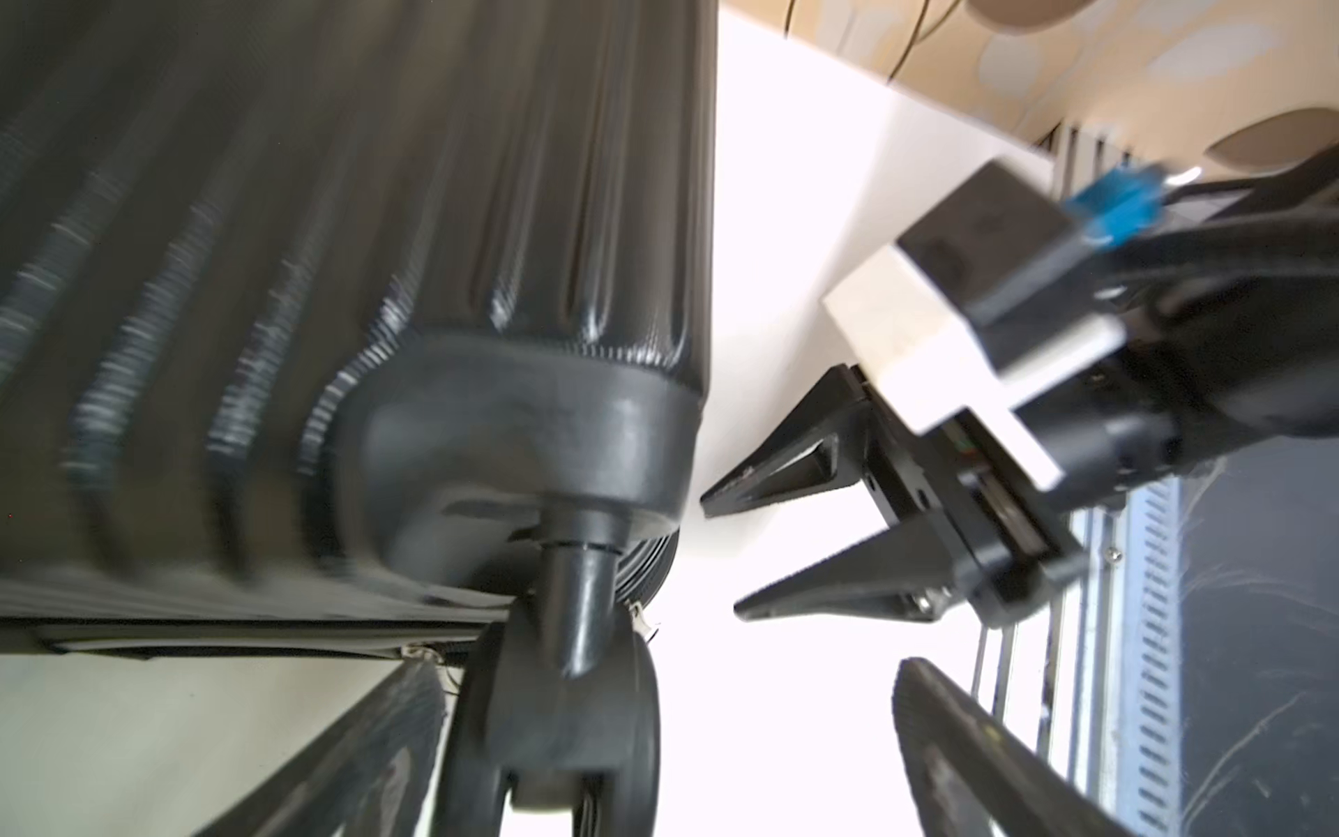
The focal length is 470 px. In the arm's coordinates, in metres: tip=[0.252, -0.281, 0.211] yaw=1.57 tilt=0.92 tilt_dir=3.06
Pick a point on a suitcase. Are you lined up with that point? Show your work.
Suitcase: at (290, 217)
Going straight down, the gripper lands at: (662, 677)
Gap right in the image ~ -0.086 m
Gap up in the image ~ 0.085 m
Image right, in the arm's axes = (cos(yaw), sin(yaw)) = (cos(1.57), sin(1.57)) = (0.001, 1.000)
Image up, in the arm's axes = (-sin(yaw), cos(yaw)) = (-1.000, 0.001)
Move = gap right * image right + gap up * image up = -0.086 * (0.001, 1.000) + 0.085 * (-1.000, 0.001) = (-0.085, -0.086) m
Target = tip + move = (0.252, -0.281) + (-0.085, -0.086) = (0.167, -0.367) m
Distance to move = sqrt((-0.085)**2 + (-0.086)**2) = 0.121 m
Lined up (within 0.02 m)? 0.121 >= 0.02, so no
